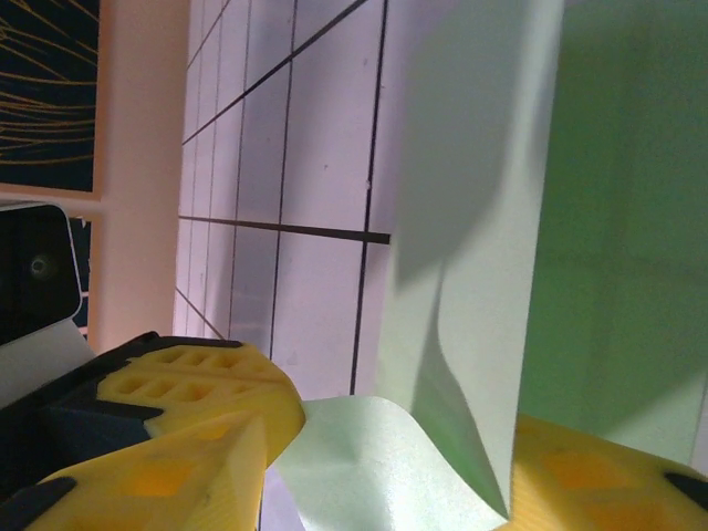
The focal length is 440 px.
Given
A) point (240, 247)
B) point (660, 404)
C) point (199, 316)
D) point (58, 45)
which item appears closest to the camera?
point (660, 404)

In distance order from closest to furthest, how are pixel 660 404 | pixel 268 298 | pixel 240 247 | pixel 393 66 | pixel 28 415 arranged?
1. pixel 660 404
2. pixel 28 415
3. pixel 393 66
4. pixel 268 298
5. pixel 240 247

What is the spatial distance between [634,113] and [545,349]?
2.14 inches

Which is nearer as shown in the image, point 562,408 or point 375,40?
point 562,408

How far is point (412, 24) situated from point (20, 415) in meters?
0.177

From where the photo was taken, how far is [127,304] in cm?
66.4

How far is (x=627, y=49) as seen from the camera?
0.089 m

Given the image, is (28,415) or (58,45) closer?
(28,415)

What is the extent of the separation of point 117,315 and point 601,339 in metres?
0.703

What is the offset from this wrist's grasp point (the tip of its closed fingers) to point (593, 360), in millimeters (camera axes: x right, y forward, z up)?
(50, 1, 15)

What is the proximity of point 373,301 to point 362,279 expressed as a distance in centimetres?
1.4

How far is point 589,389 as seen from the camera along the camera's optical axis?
94mm

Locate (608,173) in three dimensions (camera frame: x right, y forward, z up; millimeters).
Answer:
(54, 92, 21)

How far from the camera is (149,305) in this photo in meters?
0.677

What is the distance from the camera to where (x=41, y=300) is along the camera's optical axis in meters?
0.148

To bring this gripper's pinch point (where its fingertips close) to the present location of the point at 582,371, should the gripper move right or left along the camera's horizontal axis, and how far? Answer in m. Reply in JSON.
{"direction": "right", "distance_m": 0.048}

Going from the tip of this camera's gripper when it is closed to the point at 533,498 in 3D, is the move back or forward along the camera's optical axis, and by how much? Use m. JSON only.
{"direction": "back", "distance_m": 0.033}

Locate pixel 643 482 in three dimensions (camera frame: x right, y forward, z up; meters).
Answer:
(0.040, 0.060, -0.030)

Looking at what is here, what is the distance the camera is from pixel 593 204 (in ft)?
0.310

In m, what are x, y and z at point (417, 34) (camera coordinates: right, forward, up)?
(0.022, 0.150, 0.082)

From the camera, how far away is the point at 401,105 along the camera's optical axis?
158 mm

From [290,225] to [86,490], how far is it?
7.66 inches

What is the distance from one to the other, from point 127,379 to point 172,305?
1.954ft

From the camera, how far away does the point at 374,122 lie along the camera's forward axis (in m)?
0.174

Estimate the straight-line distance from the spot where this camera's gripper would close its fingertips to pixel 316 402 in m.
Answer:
0.040

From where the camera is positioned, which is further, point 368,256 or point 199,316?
point 199,316

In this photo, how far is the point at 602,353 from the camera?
0.302 ft
